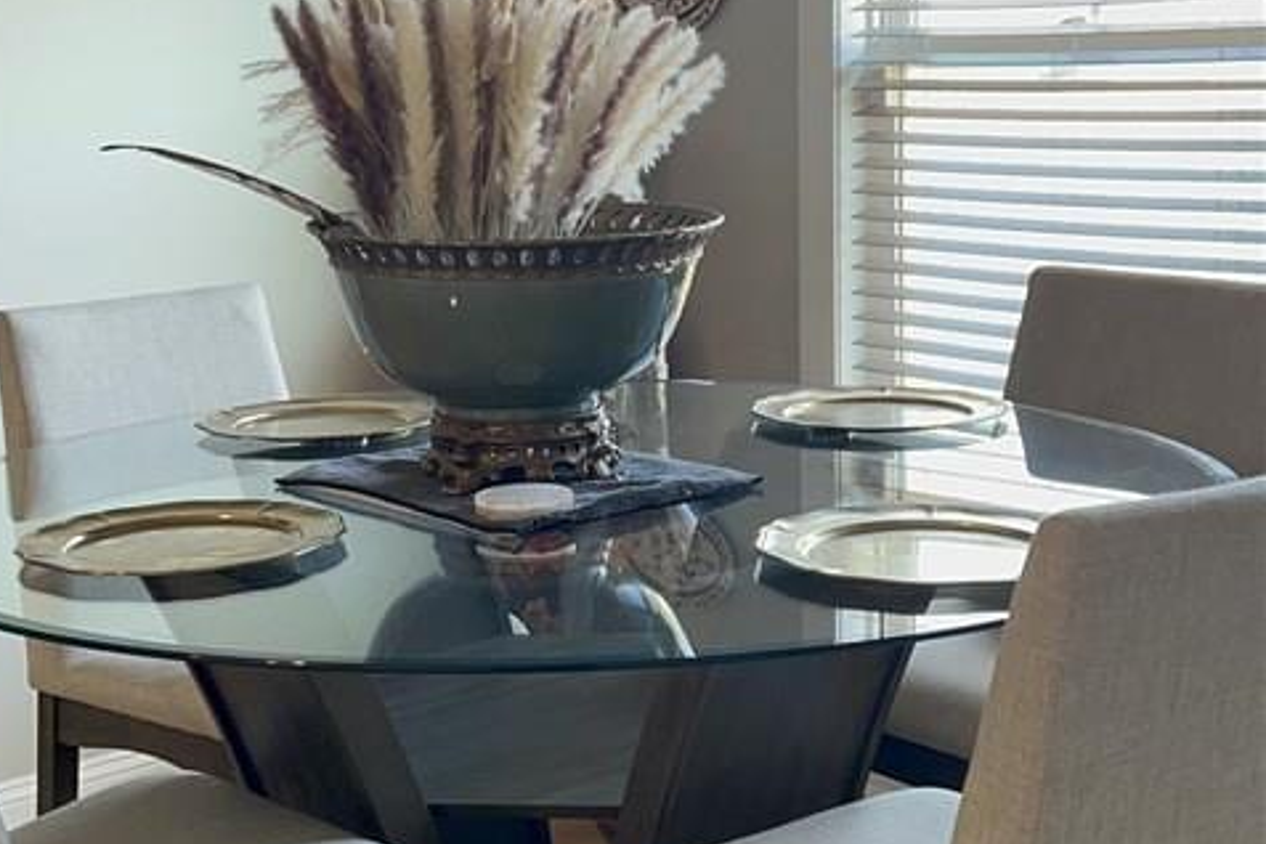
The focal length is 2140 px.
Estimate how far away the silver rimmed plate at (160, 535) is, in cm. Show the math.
Edges: (17, 553), (342, 526)
True span ≈ 30.5 cm
Apparent span = √((342 − 17)² + (553 − 526)²) = 326 px
Depth = focal length × true span / apparent span = 2140 × 30.5 / 326 = 200.2 cm
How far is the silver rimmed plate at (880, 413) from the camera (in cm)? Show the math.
Edges: (753, 425), (1009, 411)
True span ≈ 30.0 cm
Apparent span = √((1009 − 753)² + (425 − 411)²) = 256 px
Depth = focal length × true span / apparent span = 2140 × 30.0 / 256 = 250.8 cm
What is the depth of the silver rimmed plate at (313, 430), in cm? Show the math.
Edges: (199, 433), (428, 418)
True span ≈ 27.4 cm
Apparent span = √((428 − 199)² + (433 − 418)²) = 229 px
Depth = focal length × true span / apparent span = 2140 × 27.4 / 229 = 256.1 cm
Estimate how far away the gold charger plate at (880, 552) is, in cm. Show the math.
Edges: (756, 553), (1028, 553)
True span ≈ 24.1 cm
Apparent span = 1028 − 756 = 272 px
Depth = focal length × true span / apparent span = 2140 × 24.1 / 272 = 189.6 cm
